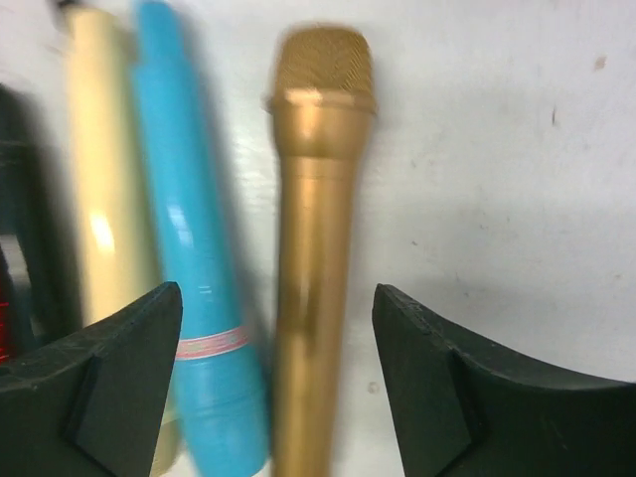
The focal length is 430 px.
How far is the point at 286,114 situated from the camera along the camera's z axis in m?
0.18

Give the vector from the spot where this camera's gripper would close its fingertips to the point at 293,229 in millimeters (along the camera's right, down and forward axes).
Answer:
(4, -22, 42)

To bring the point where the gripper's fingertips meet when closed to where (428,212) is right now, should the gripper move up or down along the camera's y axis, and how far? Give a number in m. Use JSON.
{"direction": "up", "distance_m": 0.031}

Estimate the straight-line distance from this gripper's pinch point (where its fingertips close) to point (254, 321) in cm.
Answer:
8.8

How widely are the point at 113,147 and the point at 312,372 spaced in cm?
14.3

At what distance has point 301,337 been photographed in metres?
0.20

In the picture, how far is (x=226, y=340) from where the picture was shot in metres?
0.20

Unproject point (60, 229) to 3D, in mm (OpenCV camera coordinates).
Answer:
(-147, -5, 234)

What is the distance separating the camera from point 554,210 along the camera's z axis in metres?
0.21

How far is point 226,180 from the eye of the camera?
226 mm

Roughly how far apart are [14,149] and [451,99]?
0.737ft

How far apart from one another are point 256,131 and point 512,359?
0.17 m

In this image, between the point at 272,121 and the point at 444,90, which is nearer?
the point at 272,121

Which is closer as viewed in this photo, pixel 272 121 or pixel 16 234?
pixel 272 121

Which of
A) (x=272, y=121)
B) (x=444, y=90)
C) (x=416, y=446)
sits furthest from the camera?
(x=444, y=90)

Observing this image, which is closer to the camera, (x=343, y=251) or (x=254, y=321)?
(x=343, y=251)

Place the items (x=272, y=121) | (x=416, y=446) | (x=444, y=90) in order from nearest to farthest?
(x=416, y=446) → (x=272, y=121) → (x=444, y=90)

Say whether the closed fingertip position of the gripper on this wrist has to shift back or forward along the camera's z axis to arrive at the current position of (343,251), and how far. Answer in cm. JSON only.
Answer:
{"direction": "forward", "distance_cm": 4.6}

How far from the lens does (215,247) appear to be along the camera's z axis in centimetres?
20.0

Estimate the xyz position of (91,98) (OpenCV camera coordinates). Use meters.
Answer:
(-0.110, -0.068, 0.201)

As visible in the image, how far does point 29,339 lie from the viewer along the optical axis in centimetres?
21.1

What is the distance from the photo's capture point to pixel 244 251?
228 mm

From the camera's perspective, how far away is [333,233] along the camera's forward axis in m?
0.19

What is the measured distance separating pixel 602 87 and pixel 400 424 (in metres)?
0.18

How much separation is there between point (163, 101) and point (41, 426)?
166mm

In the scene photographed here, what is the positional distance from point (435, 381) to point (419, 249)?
0.13m

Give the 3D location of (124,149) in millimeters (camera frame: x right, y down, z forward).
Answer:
(-95, -44, 205)
